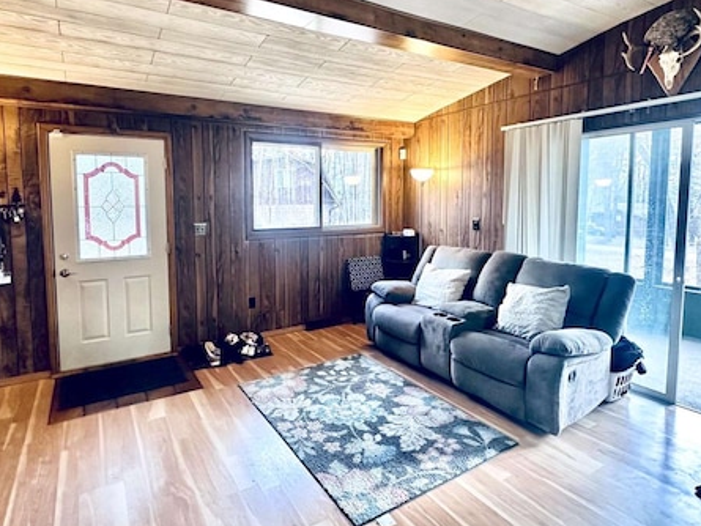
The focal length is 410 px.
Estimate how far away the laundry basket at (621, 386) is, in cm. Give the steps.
Edge pixels: (632, 366), (612, 402)
Real size ~ 28.9 cm
Size in the image = sqrt((632 - 612)**2 + (402 - 366)**2) = 41 px
Depth = focal length * real size / size in the image = 410 * 28.9 / 41 = 289.0 cm
